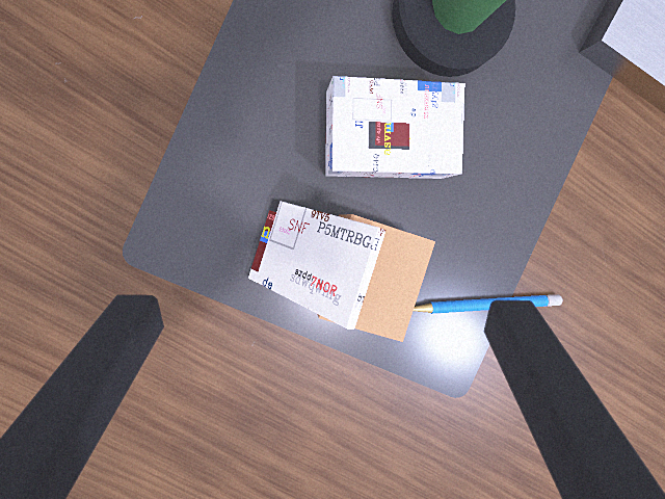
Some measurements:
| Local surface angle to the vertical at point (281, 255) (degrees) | 40 |
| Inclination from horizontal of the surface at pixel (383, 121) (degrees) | 0 |
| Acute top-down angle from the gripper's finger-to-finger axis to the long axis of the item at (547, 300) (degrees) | 2 |
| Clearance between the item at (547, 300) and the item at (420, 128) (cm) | 9.8 |
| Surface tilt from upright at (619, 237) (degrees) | 90 |
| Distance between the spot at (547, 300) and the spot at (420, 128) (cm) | 17.9 |
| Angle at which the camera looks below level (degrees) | 81 |
